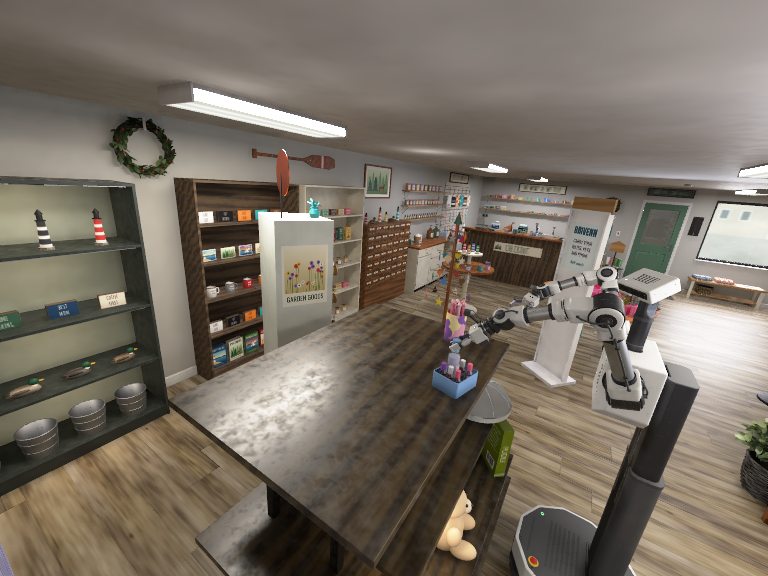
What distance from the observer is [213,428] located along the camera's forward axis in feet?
3.323

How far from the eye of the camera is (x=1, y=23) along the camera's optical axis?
97.0 cm

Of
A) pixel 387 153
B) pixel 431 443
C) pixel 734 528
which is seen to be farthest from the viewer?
pixel 387 153

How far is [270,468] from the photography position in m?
0.891

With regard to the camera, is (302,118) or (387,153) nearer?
(302,118)

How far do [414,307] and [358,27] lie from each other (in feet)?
15.979

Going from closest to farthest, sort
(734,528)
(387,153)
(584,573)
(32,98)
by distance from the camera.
1. (584,573)
2. (32,98)
3. (734,528)
4. (387,153)

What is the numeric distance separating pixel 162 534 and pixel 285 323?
1354 mm

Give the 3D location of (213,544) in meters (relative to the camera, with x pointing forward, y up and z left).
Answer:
(1.339, -1.056, 0.702)

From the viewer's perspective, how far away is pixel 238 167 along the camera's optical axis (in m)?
3.188

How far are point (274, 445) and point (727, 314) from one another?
9.031 metres

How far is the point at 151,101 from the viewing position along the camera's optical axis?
79.07 inches

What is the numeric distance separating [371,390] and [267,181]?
9.758 ft

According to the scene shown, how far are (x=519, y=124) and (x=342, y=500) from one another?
197.6 centimetres

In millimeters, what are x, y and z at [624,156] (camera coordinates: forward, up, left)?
(2824, 1142, -2088)

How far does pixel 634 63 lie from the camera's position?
0.901m

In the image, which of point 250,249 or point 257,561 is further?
point 250,249

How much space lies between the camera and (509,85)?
46.13 inches

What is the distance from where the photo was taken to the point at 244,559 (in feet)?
4.251

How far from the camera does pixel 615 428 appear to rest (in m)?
2.997

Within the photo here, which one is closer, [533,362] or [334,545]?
[334,545]

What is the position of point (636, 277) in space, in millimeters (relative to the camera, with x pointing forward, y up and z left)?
(1262, 41, -979)

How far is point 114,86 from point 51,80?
30.3cm
